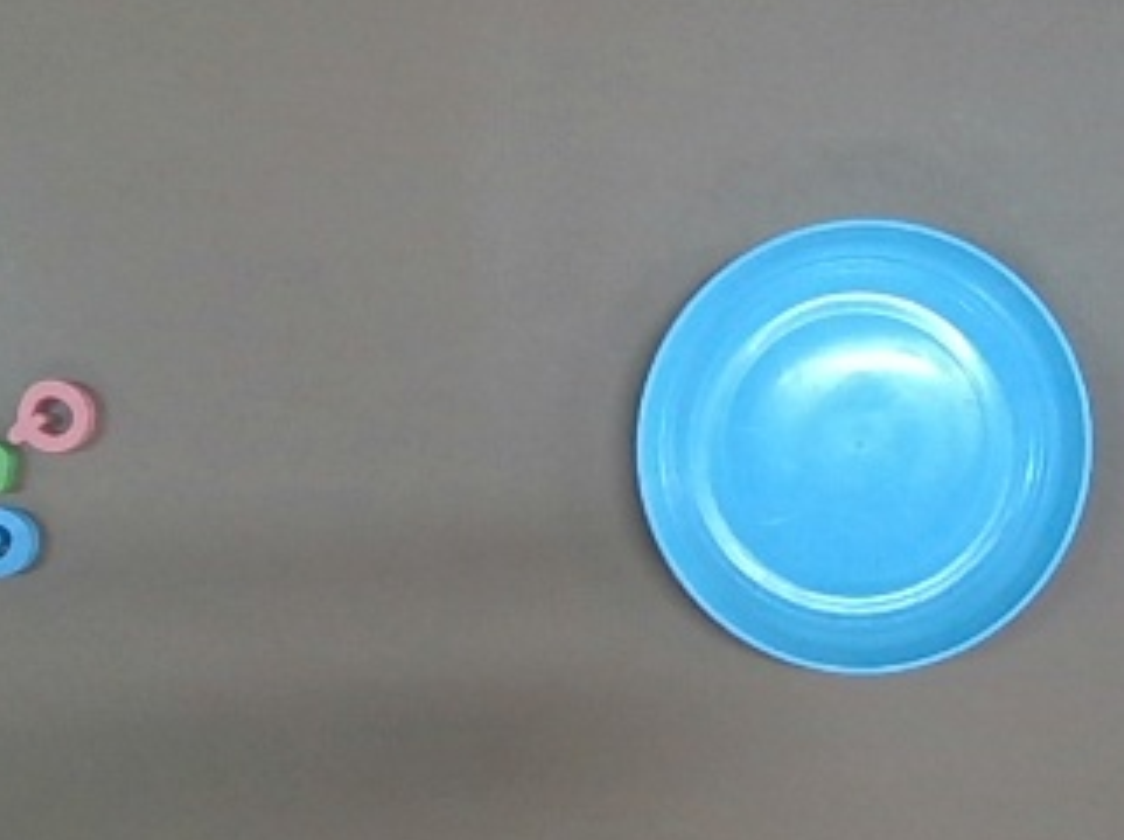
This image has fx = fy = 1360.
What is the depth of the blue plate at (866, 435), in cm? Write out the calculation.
Physical size ≈ 19.8 cm
Edges: (639, 446), (1090, 446)
Size in the image = 1090 − 639 = 451 px
Distance from the camera = focal length × physical size / size in the image = 1360 × 19.8 / 451 = 59.7 cm
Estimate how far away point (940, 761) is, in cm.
62.7
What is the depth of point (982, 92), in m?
0.605
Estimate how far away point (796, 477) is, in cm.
61.2
